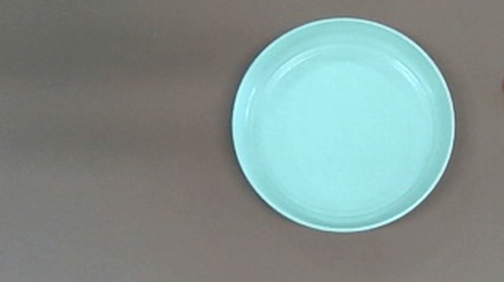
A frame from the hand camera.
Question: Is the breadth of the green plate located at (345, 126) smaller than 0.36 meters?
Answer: Yes.

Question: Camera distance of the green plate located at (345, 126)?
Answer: ~0.571 meters.

